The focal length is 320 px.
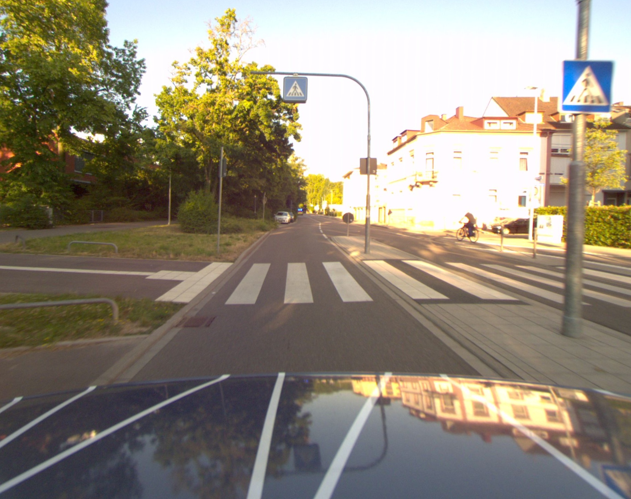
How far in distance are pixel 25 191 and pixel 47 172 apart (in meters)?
1.99

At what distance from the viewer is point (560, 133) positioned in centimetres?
3480

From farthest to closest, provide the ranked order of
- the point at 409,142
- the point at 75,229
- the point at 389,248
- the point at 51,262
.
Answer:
the point at 409,142 → the point at 75,229 → the point at 389,248 → the point at 51,262

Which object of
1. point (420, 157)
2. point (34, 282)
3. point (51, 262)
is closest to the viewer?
point (34, 282)

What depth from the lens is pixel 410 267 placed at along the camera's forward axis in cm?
915

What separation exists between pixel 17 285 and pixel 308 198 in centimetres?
7395

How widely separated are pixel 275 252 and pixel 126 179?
92.9 feet

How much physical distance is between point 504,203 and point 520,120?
10.9 m

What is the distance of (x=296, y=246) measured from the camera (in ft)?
46.5

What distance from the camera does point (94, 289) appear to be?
615cm

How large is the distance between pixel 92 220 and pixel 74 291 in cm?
2324

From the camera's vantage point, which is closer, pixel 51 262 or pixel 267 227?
pixel 51 262

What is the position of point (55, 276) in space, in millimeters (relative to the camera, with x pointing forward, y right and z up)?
(6975, -6203, -636)

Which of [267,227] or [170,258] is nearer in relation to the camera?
[170,258]

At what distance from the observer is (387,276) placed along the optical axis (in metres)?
8.00

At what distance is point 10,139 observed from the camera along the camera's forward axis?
1759 centimetres

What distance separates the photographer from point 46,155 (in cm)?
1857

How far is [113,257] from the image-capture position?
9531 millimetres

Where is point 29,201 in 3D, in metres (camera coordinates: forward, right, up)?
(15.91, -16.16, 2.62)

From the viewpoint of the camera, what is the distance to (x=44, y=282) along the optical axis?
6447 mm

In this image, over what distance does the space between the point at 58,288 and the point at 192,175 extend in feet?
57.1

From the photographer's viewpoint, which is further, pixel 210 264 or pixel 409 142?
pixel 409 142

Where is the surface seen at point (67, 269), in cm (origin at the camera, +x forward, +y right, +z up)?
(770, -652, -54)
